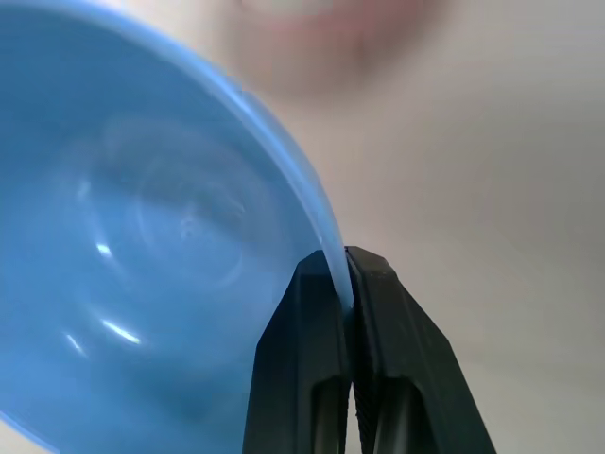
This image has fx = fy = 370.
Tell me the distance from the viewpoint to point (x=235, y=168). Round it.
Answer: 11 cm
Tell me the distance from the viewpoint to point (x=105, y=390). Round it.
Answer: 14 cm
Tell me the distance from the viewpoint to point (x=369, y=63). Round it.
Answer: 18 cm
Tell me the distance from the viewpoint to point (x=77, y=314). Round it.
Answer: 14 cm
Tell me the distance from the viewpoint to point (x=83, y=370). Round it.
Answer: 14 cm
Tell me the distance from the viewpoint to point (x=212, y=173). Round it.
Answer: 12 cm
